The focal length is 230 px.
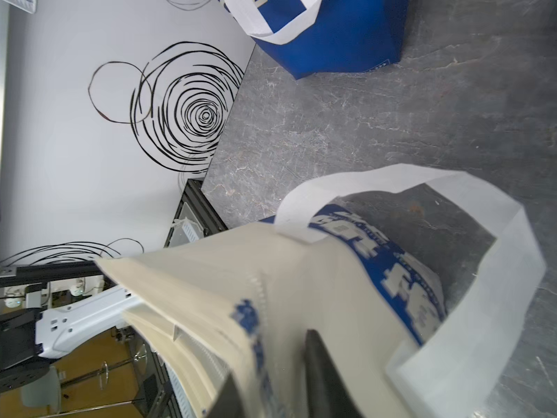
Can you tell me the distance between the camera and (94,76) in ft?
1.53

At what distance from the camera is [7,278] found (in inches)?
20.84

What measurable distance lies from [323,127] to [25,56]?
1.700ft

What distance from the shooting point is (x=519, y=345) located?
0.24 m

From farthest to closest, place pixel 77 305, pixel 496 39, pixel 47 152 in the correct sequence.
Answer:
pixel 47 152 > pixel 77 305 > pixel 496 39

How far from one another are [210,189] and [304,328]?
0.58 meters

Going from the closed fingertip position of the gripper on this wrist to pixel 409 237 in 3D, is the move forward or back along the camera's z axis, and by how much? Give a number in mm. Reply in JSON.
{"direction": "forward", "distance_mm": 215}

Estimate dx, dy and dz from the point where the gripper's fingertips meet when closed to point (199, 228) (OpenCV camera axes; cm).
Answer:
(-22.0, 0.0, 55.6)

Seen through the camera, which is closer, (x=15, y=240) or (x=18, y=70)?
(x=18, y=70)

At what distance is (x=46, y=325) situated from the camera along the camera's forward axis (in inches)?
14.63

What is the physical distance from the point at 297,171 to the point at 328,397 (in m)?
0.40

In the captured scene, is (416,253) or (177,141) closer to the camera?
(416,253)

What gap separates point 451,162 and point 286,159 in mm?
268

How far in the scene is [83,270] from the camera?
630mm

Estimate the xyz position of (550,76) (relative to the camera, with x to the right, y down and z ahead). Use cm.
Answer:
(27.7, -12.5, 23.1)

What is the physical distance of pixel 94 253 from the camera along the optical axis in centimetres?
66.4

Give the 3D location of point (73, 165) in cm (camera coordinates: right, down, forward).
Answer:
(-45.3, -9.0, 52.5)

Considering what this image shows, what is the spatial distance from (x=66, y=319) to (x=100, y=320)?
0.05 metres

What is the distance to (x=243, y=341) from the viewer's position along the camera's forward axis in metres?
0.07

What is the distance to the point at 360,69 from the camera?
0.34 meters

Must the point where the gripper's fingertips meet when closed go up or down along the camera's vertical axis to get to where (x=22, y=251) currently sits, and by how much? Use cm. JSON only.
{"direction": "down", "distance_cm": 4.2}

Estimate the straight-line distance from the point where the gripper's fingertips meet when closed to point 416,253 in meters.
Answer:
0.28

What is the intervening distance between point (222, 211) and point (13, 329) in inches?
15.14

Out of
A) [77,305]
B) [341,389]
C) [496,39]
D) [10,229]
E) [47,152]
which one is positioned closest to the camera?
[341,389]

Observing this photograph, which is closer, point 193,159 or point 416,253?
point 416,253

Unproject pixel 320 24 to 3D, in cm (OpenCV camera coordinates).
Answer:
(5.1, -20.7, 27.9)

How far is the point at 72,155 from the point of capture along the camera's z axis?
516 mm
